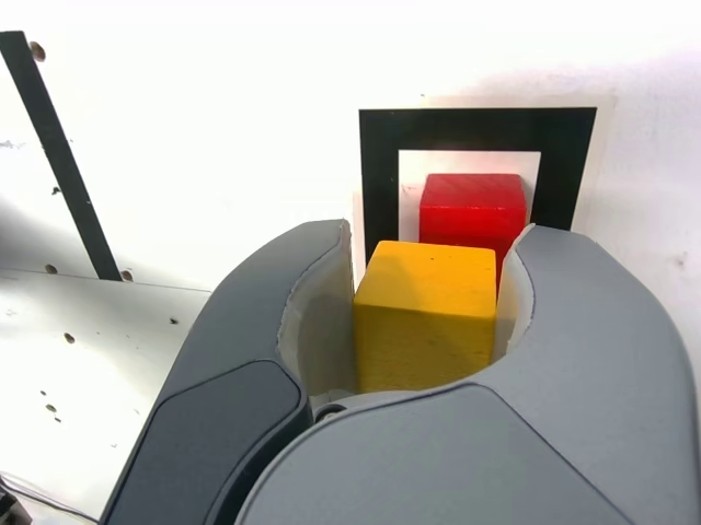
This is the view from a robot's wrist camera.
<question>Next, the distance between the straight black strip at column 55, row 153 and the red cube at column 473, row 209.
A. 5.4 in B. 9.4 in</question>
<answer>B</answer>
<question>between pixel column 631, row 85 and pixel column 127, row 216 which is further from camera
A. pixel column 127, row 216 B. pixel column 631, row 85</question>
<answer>A</answer>
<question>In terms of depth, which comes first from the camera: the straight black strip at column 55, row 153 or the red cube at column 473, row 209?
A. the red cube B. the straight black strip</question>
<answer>A</answer>
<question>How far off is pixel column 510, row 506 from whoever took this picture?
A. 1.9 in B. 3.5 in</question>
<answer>A</answer>
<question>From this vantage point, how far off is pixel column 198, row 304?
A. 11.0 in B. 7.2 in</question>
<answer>A</answer>
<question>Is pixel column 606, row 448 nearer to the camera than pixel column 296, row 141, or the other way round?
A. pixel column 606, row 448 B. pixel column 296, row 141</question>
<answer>A</answer>
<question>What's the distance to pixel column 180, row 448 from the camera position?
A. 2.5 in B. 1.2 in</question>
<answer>A</answer>
